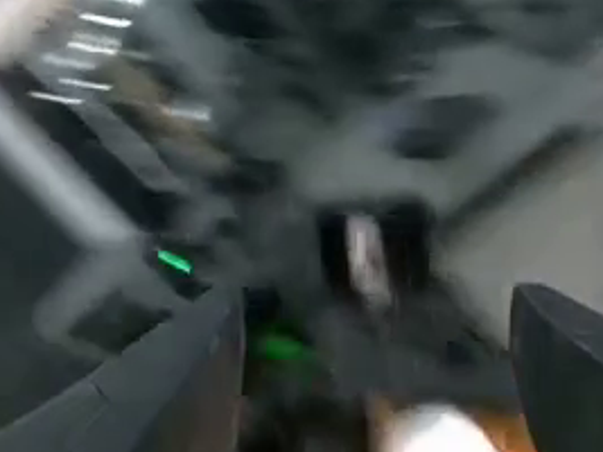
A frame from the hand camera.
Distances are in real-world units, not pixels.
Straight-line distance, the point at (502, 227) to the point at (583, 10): 1262 mm.
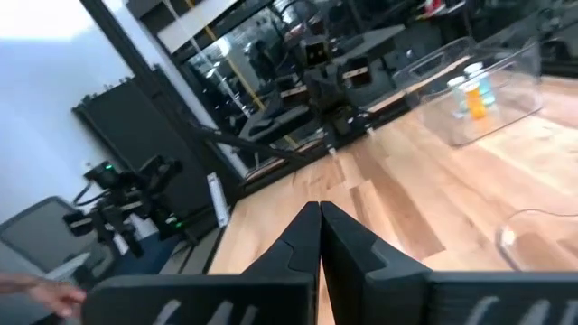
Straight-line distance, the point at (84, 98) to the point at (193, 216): 2810 mm.
